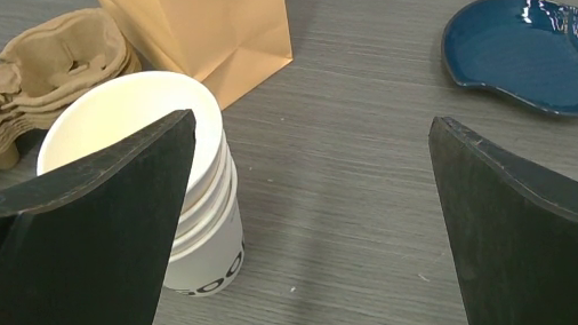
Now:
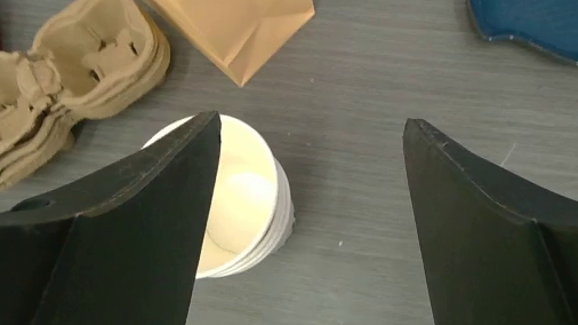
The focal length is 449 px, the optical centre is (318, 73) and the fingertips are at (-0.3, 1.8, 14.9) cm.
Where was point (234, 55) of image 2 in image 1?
[205, 75]
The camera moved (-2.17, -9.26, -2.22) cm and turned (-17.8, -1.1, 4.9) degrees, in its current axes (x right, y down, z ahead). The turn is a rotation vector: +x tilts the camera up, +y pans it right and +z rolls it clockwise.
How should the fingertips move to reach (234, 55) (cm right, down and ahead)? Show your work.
In image 1: (205, 75)
Lens distortion: small
With the camera's turn undone = (205, 75) rotated by (17.8, 1.1, -4.9) degrees = (204, -58)
Disparity in y = -58 - 55 = -113 px
Pixels from centre = -58 - 73 = -131 px
Depth = (focal length * move down - pixels from centre * move ahead) / disparity = (449 * (-9.26) - (-131) * (-2.22)) / (-113) = (-4157.74 - 290.82) / (-113) = -4448.56 / (-113) = 39.4 cm
Right of the camera = (x - centre x) * depth / focal length = (234 - 318) * 39.4 / 449 = -7.4 cm
Down from the camera = (y - centre y) * depth / focal length = (55 - 73) * 39.4 / 449 = -1.6 cm
Offset = (right, down, depth) - fingertips = (-7.4, -1.6, 39.4) - (-0.3, 1.8, 14.9) = (-7.1, -3.4, 24.5) cm
Between the fingers? no
